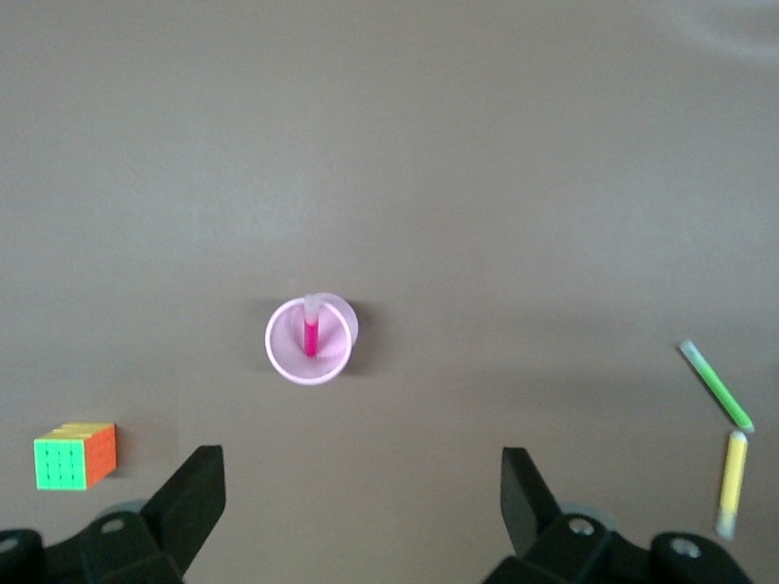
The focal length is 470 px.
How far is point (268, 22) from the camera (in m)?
0.554
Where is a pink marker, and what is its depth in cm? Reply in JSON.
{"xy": [309, 303], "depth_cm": 47.5}
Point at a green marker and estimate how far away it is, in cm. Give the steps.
Position in the image: (688, 349)
Edges: (682, 341), (751, 431)
Size in pixels = sqrt((751 - 682)^2 + (431 - 341)^2) = 113 px
Physical size: about 14.2 cm
Distance = focal length * physical size / size in pixels = 470 * 14.2 / 113 = 59.1 cm
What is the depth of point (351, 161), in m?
0.566
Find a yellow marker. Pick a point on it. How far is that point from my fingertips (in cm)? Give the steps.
Where the fingertips would meet: at (363, 475), depth: about 16.4 cm
Yellow marker: at (737, 444), depth: about 57.7 cm
Forward = object depth - fingertip depth = 57.7 - 16.4 = 41.3 cm
Right of the fingertips: about 43.5 cm
Down from the fingertips: about 12.0 cm
Total distance = sqrt(forward^2 + right^2 + down^2) = sqrt(41.3^2 + 43.5^2 + 12.0^2) = 61.2 cm
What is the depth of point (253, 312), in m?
0.586
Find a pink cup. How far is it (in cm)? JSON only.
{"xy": [285, 347], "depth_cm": 53.7}
